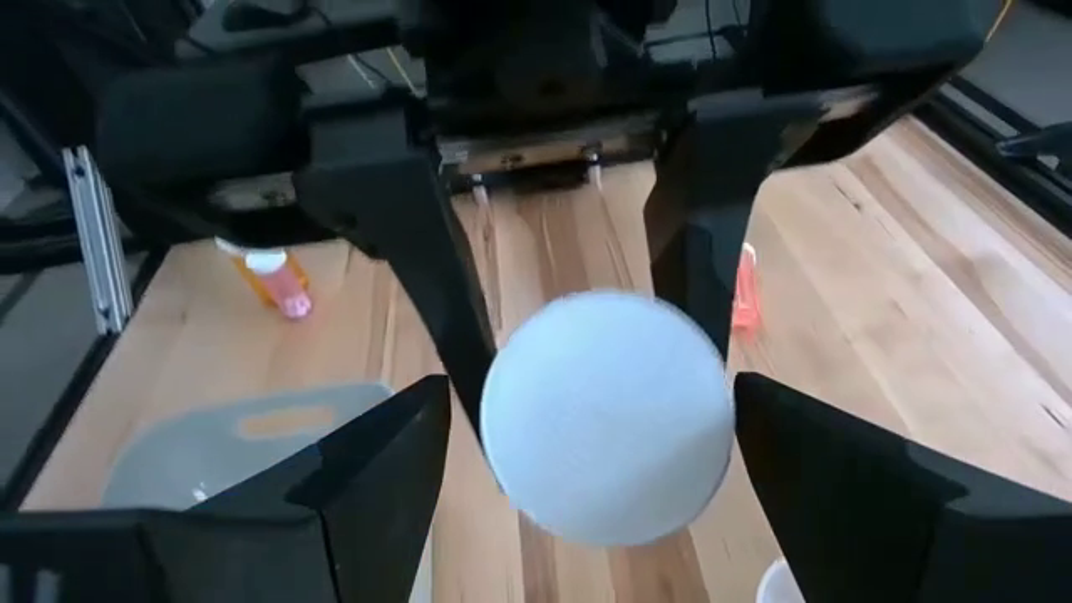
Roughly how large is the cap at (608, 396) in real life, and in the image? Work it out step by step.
Actual size ≈ 4.6 cm
Edge pixels: (608, 292), (608, 545)
Apparent size = 545 - 292 = 253 px
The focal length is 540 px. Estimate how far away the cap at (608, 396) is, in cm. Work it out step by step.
Depth = focal length · actual size / apparent size = 540 · 4.6 / 253 = 9.8 cm
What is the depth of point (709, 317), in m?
0.131
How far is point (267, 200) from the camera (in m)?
0.129
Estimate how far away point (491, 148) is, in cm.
12.6
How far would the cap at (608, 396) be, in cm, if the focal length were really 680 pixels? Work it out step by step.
Depth = focal length · actual size / apparent size = 680 · 4.6 / 253 = 12.4 cm
